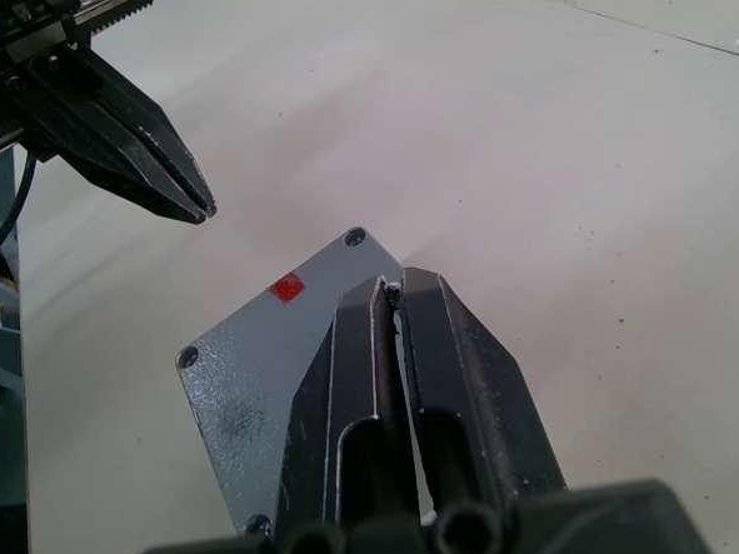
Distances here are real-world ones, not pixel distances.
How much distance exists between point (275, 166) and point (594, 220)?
163 mm

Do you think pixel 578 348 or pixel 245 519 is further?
pixel 578 348

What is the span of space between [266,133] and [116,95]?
0.137 m

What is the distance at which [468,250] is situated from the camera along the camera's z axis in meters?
0.204

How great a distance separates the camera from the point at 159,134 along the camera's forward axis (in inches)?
6.63

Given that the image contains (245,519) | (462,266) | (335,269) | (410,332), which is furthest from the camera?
(462,266)

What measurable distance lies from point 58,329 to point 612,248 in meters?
0.253

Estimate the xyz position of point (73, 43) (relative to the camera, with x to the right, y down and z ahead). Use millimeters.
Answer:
(-98, -77, 157)

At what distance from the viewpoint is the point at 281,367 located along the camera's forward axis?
12.7cm

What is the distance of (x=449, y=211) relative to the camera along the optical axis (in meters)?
0.221

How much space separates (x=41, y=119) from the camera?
0.458ft

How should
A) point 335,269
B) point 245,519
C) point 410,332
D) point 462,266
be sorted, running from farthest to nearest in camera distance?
1. point 462,266
2. point 335,269
3. point 245,519
4. point 410,332

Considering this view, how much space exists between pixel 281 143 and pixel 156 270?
4.02 inches

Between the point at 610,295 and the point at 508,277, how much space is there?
0.037 metres

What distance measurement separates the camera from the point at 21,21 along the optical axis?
0.482 ft

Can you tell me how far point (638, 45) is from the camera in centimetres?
27.2

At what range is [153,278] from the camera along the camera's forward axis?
0.231m

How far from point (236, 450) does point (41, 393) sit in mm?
153

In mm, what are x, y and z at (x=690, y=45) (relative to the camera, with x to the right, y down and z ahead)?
(177, -127, 265)

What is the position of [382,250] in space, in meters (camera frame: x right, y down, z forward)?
(0.004, -0.008, 0.147)

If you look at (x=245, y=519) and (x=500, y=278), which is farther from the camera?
(x=500, y=278)

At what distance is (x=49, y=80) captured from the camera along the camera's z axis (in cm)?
14.2
